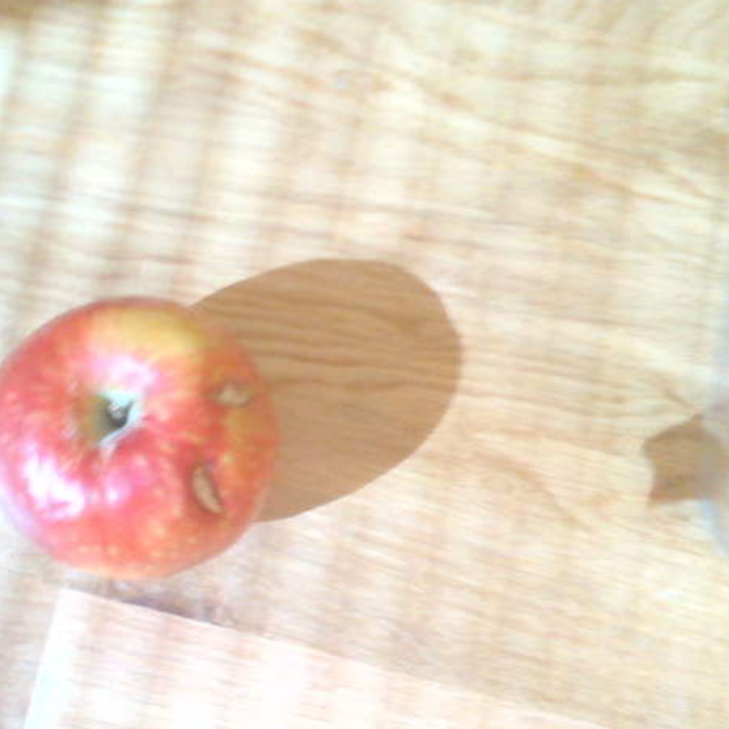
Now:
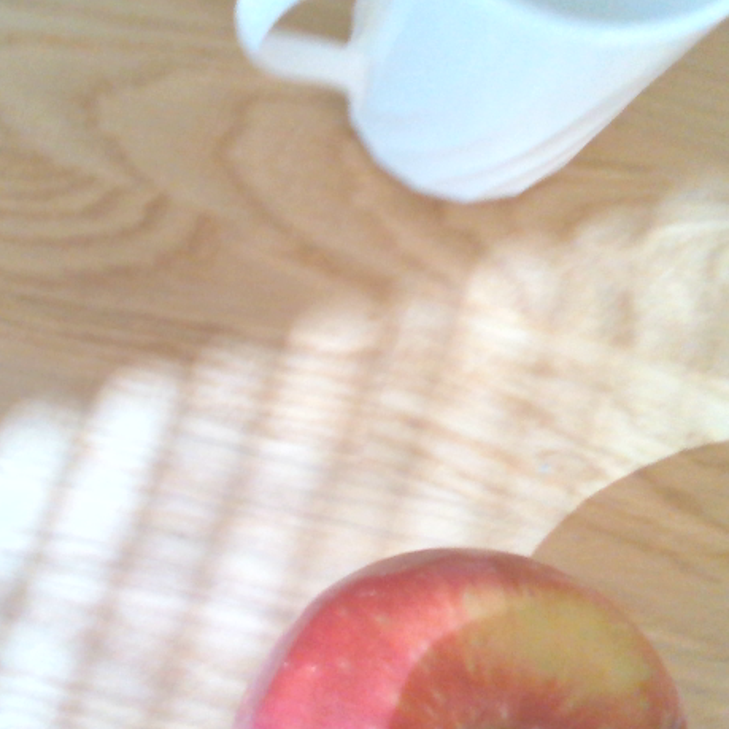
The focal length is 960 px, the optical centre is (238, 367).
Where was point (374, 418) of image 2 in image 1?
[191, 53]
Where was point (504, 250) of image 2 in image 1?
out of view
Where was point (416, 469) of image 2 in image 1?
[230, 92]
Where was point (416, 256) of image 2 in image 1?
out of view
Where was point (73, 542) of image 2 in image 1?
out of view
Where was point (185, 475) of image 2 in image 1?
[35, 105]
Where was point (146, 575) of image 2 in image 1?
[9, 184]
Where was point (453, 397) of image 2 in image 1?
[256, 33]
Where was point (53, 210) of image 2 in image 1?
out of view
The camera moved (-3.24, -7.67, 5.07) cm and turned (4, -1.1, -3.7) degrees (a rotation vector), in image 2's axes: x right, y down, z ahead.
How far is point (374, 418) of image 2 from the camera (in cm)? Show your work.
Same point in image 1: (191, 53)
Lens distortion: small
With the camera's turn undone = (191, 53) rotated by (-4, 1.1, 3.7) degrees = (228, 124)
Shift in y = 124 - 418 = -294 px
Pixels from centre = 124 - 367 = -243 px
Depth = (focal length * move down - pixels from centre * move ahead) / shift = (960 * (-7.67) - (-243) * 5.07) / (-294) = (-7363.2 - (-1232.01)) / (-294) = -6131.19 / (-294) = 20.9 cm
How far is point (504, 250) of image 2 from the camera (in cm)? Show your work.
Same point in image 1: out of view, so can't triangulate
Depth ≈ 22.0 cm
